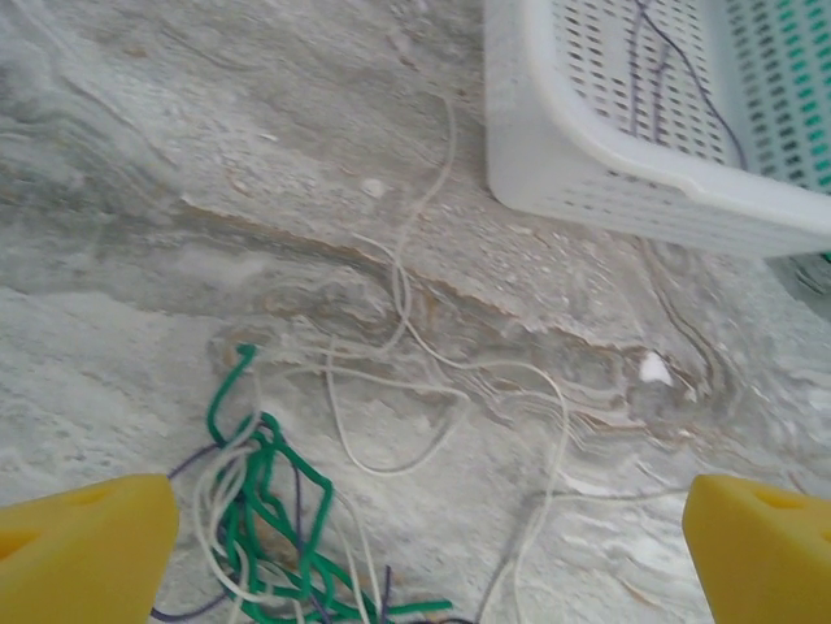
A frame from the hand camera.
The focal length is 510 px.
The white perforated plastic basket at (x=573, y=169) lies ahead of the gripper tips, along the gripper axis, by 0.136 m.
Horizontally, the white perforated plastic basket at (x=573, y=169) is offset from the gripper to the right.
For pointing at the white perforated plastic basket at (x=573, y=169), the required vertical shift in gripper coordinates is up.
